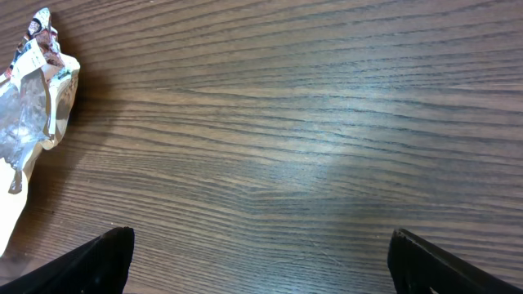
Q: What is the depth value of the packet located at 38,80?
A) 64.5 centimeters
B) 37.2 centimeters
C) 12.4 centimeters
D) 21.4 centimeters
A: D
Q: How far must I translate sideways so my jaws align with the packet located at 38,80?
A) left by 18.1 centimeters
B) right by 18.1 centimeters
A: A
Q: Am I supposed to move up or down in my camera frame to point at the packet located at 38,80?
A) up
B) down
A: A
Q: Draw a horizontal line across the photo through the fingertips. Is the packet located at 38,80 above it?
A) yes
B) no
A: A
